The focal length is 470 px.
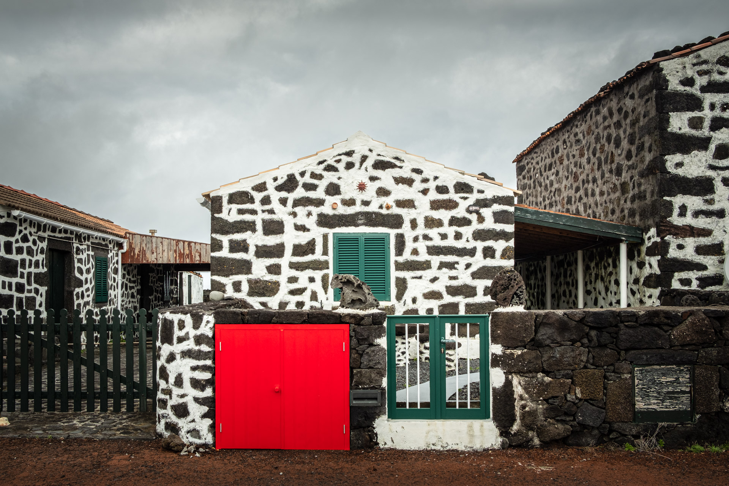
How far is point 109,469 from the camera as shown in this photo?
4391mm

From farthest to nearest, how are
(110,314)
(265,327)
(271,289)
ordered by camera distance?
1. (110,314)
2. (271,289)
3. (265,327)

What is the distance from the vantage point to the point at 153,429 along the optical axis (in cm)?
530

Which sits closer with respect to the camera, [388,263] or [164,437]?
[164,437]

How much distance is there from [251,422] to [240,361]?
63cm

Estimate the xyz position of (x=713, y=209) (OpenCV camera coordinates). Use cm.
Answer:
(566, -54, 757)

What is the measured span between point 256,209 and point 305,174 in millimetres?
976

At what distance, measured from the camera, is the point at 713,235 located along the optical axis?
299 inches

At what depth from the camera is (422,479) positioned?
4.15m

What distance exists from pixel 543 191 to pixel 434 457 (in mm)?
10302

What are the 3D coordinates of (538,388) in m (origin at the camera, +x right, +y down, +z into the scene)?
(1.76, 1.47, 4.72)

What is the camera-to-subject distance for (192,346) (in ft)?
15.9

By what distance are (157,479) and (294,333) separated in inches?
69.1

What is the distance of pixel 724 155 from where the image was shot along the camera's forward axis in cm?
757

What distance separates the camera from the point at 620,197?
9.05m

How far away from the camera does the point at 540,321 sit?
4.77 metres

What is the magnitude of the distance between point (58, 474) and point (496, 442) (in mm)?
4163

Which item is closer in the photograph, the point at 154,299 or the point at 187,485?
the point at 187,485

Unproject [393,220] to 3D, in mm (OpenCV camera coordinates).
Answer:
(476, -376, 7652)

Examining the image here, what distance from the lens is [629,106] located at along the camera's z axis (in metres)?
8.60

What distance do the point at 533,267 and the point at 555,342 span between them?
9.45 m

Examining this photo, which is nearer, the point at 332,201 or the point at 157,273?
the point at 332,201

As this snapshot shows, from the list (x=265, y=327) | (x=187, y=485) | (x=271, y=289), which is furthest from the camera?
(x=271, y=289)
